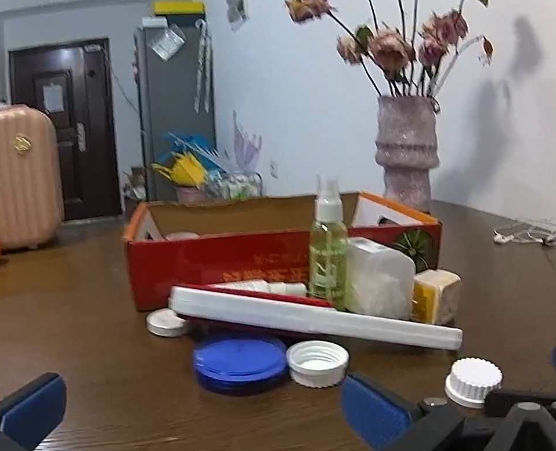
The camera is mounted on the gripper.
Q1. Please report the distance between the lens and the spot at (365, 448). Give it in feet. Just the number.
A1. 0.7

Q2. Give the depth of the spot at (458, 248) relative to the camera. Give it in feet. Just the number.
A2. 2.0

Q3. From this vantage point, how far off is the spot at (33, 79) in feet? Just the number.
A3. 13.4

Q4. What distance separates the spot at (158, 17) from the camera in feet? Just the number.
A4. 9.8

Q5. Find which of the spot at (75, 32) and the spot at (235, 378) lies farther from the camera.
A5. spot at (75, 32)

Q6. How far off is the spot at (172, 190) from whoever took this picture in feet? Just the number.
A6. 10.5

